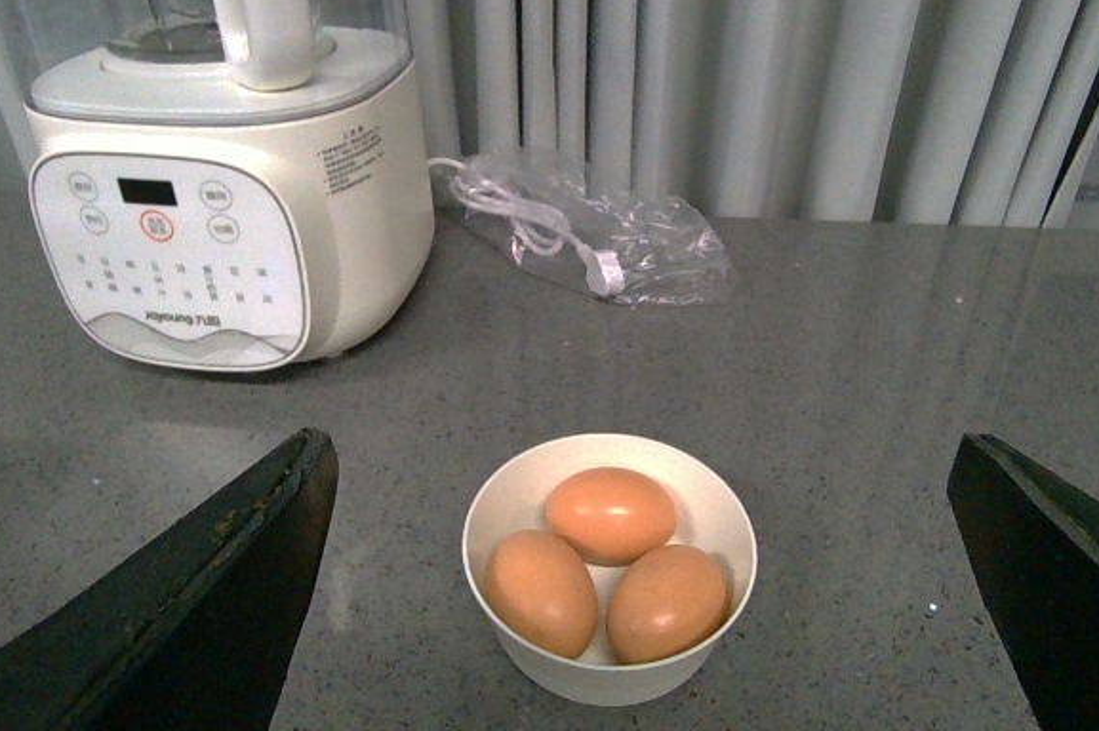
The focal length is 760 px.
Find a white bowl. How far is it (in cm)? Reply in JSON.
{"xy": [511, 503], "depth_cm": 33.6}
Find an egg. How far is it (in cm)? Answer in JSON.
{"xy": [671, 598], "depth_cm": 28.3}
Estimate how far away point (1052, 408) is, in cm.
45.4
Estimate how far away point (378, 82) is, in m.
0.431
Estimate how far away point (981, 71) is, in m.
0.601
